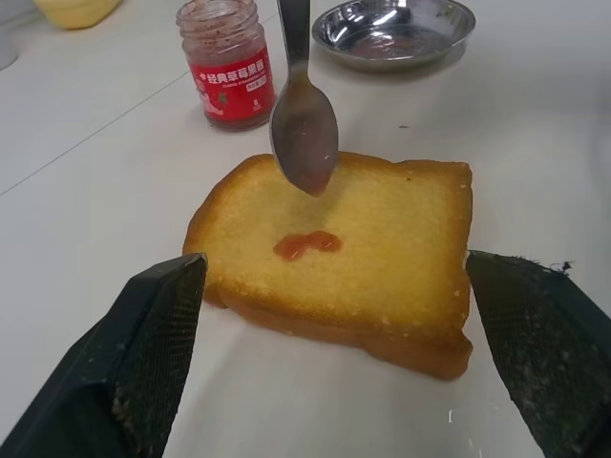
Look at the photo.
Where along the depth axis is the point at (74, 43), counting from the camera?
=> It's about 48.0 centimeters away.
What's the camera depth reading for the bread slice located at (353, 259)?
=> 16.6 centimeters.
The spoon located at (303, 134) vs the jam located at (230, 64), which is nearer the lens?
=> It looks like the spoon is nearer.
Is the point at (249, 327) further back in the scene than the point at (258, 33)? Answer yes or no.
=> no
How much distance lies between the bread slice located at (353, 259) and the point at (143, 432), point to point?
=> Just about 11.5 centimeters.
Taking the point at (143, 432) as the reference, how far behind it is the point at (394, 264) in depth?
=> Close to 9.5 centimeters.
